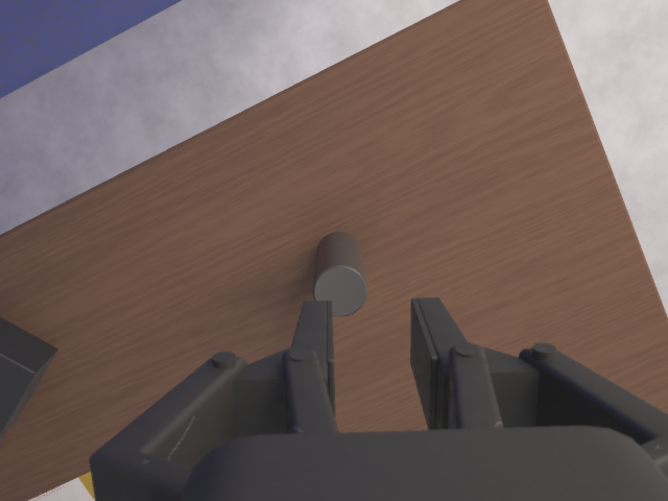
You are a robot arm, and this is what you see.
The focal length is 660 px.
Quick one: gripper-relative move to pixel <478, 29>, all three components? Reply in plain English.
To get to pixel <478, 29>: 3.0 in right, 3.0 in up and 9.6 in forward.

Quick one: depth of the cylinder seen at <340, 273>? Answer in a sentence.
I'd estimate 13.5 in.

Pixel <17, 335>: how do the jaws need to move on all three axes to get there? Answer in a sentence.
Shift 8.1 in left, 4.2 in down and 9.2 in forward.

